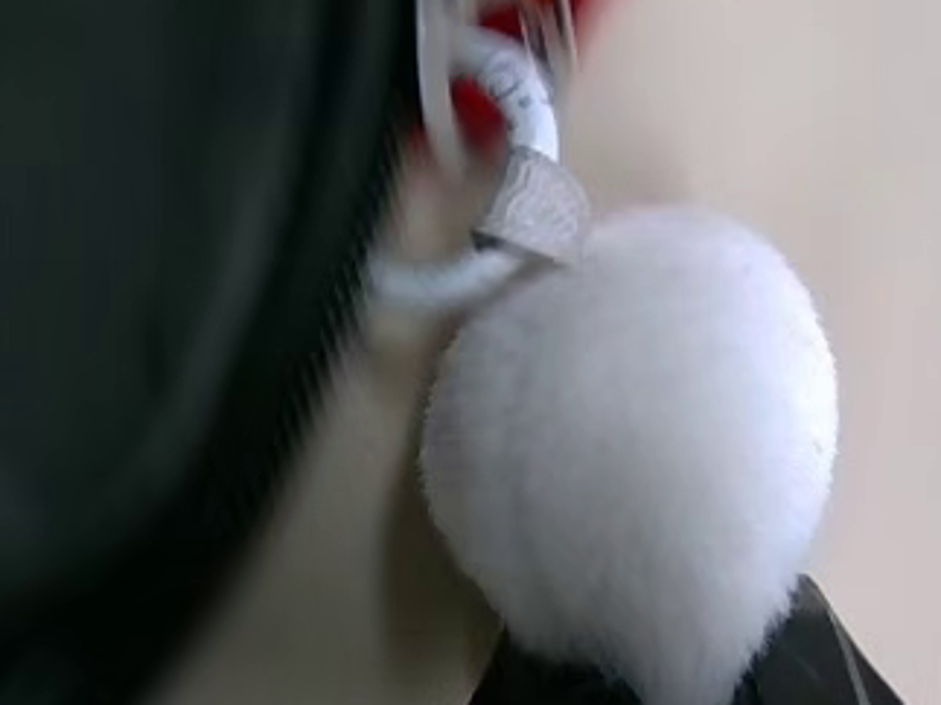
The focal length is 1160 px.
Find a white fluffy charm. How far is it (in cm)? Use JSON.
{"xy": [624, 438], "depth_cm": 7.0}
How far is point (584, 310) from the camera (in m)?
0.075
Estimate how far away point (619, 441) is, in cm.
7.0
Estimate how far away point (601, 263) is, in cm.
7.7
